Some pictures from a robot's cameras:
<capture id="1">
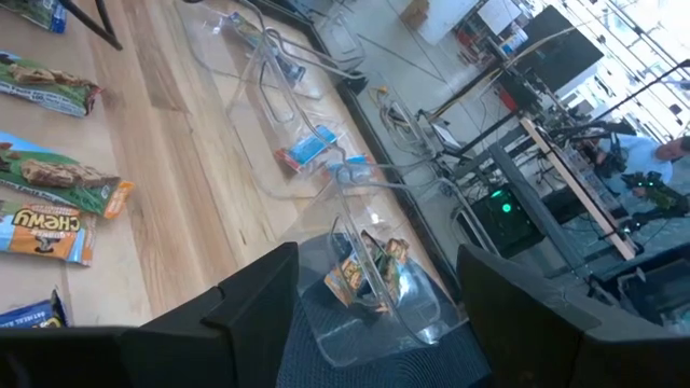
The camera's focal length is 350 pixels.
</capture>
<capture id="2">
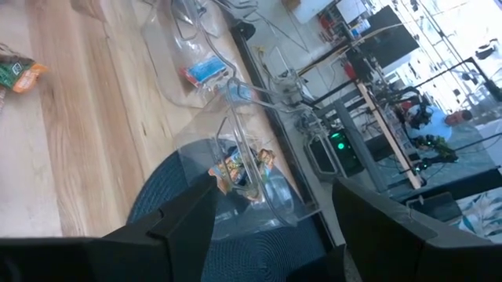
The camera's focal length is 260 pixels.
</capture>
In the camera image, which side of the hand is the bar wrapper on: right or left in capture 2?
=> Left
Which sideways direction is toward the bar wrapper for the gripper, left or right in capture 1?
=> Left
